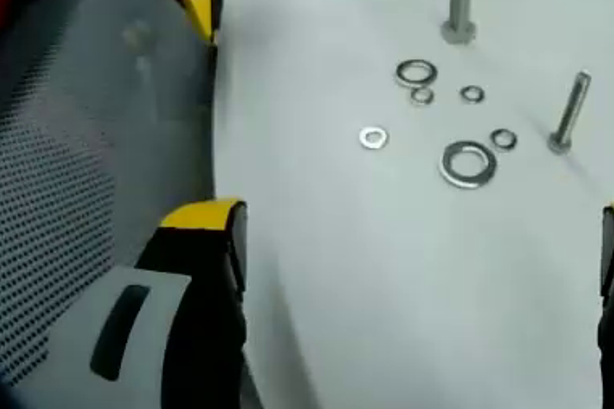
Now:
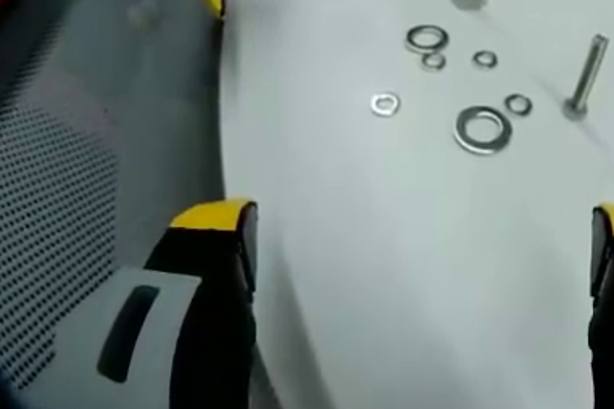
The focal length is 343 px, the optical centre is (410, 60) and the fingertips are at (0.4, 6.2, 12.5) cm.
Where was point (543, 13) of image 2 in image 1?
[531, 47]
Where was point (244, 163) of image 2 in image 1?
[237, 185]
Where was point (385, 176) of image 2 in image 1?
[374, 208]
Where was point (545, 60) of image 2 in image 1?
[531, 94]
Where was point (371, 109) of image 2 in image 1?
[360, 143]
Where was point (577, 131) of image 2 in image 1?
[562, 164]
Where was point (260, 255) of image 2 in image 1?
[250, 256]
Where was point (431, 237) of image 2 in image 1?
[418, 267]
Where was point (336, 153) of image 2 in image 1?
[326, 184]
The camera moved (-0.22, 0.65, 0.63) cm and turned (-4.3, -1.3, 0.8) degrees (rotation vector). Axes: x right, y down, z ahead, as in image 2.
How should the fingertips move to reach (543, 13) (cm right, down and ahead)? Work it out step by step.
In image 1: (531, 47)
Lens distortion: small
With the camera's turn undone = (531, 47) rotated by (4.3, 1.3, -0.8) degrees = (540, 19)
Parallax in y = 19 - 13 = 6 px, too small to triangulate
Depth ≈ 30.0 cm
Right of the camera ≈ 12.4 cm
Down from the camera ≈ -4.3 cm
From the fingertips = (right, down, depth) - fingertips = (12.4, -4.3, 30.0) - (0.4, 6.2, 12.5) = (12.0, -10.5, 17.5) cm
Between the fingers? no
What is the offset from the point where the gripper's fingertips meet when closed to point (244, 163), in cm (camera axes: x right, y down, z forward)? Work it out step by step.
In image 1: (237, 185)
Lens distortion: too large to triangulate
Depth ≈ 18.9 cm
Right of the camera ≈ -10.4 cm
Down from the camera ≈ 6.4 cm
From the fingertips = (right, down, depth) - fingertips = (-10.4, 6.4, 18.9) - (0.4, 6.2, 12.5) = (-10.8, 0.2, 6.4) cm
Between the fingers? no
